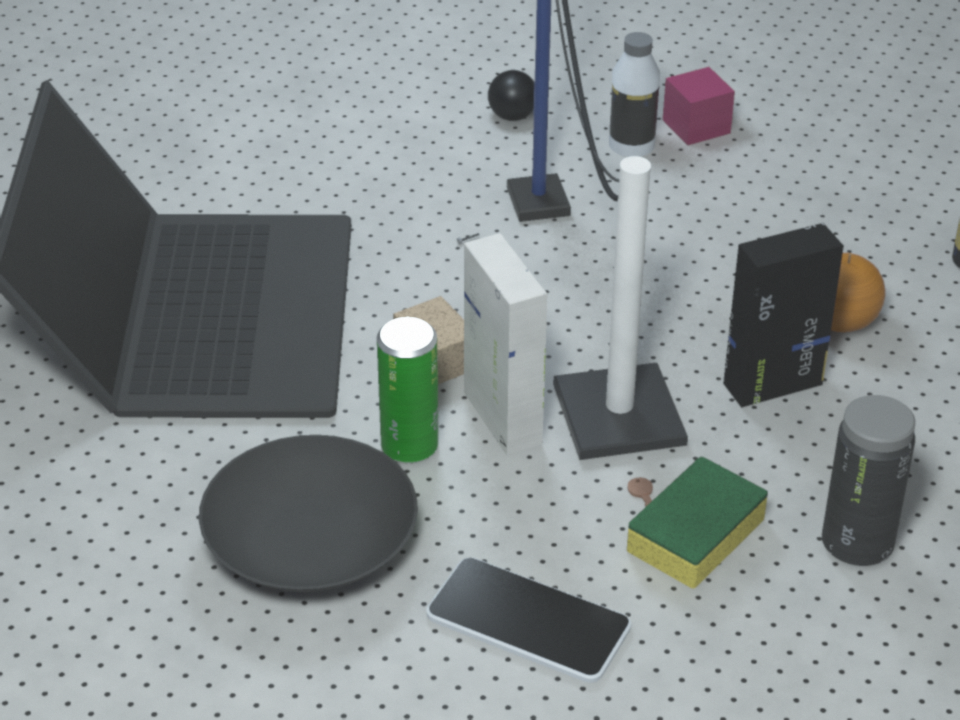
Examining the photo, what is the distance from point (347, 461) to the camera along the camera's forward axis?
1782 mm

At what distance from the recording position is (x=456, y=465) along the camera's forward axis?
5.952 feet

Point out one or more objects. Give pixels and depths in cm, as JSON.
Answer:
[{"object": "can", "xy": [408, 389], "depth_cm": 175.3}, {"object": "key", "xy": [641, 489], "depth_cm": 178.6}]

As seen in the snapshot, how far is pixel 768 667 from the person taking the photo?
1634mm

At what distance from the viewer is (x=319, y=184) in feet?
7.037

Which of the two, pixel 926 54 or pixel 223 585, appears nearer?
pixel 223 585

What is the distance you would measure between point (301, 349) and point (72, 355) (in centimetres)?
22.3

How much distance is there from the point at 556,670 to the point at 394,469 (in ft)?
0.803

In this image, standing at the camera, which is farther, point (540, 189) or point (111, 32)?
point (111, 32)

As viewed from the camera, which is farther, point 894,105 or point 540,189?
point 894,105

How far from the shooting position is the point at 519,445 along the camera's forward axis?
5.976 feet

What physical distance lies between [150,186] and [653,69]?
1.807 feet

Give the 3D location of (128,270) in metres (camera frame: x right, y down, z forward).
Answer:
(-0.347, -0.088, 1.977)

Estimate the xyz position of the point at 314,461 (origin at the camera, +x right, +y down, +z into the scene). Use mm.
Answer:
(-148, 90, 1786)

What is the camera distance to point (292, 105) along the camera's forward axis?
89.01 inches

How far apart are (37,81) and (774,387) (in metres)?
0.954

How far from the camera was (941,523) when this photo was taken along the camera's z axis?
176.0 centimetres

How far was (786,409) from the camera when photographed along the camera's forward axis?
1874mm
